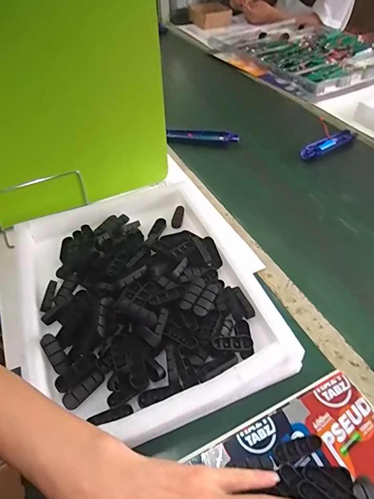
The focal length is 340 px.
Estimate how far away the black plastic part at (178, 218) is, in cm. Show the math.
Edges: (181, 205), (175, 229)
Physical size: about 4.0 cm
Size in pixels = sqrt((181 - 175)^2 + (229 - 205)^2) = 25 px
Distance from the camera = focal length * physical size / size in pixels = 340 * 4.0 / 25 = 54.4 cm
